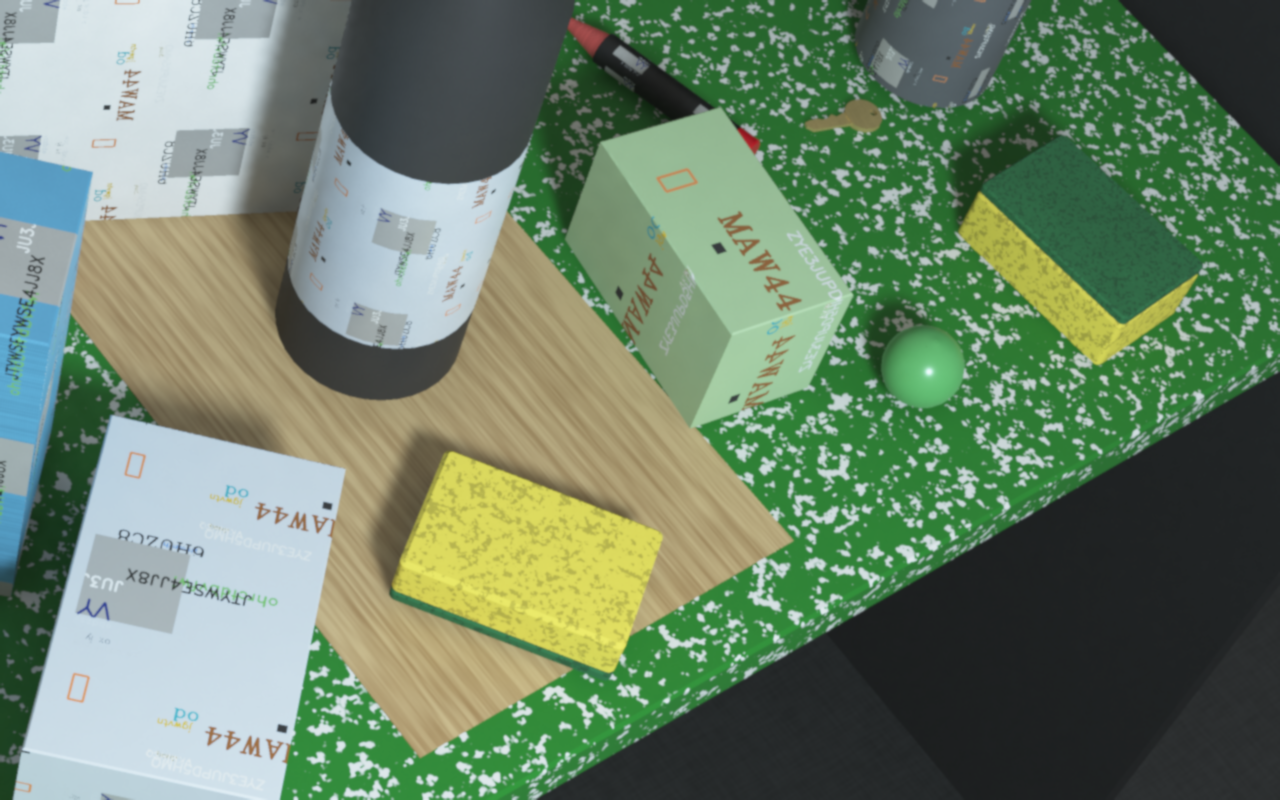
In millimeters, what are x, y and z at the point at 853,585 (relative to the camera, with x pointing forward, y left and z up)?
(1371, -98, -85)

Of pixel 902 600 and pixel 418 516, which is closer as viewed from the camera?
pixel 418 516

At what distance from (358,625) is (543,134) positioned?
1.022ft

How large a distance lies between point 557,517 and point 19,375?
10.86 inches

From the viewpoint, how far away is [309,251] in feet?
4.307

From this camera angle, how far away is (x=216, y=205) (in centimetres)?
139.8

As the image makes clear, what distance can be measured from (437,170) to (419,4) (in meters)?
0.085

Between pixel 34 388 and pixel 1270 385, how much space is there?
3.125ft

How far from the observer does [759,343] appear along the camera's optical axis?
1364 millimetres

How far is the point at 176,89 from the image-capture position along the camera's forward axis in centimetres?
132.4

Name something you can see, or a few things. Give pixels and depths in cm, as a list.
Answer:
- ball (922, 366): 141.3 cm
- box (706, 266): 136.2 cm

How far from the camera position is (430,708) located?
4.184 ft

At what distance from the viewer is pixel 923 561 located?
1.400 m

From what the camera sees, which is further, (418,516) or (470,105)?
(418,516)

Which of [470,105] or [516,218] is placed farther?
[516,218]

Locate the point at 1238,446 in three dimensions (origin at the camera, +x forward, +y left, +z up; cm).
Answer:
(190.4, -38.2, -3.0)

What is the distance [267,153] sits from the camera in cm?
137.6

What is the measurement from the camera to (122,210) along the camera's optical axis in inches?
54.47
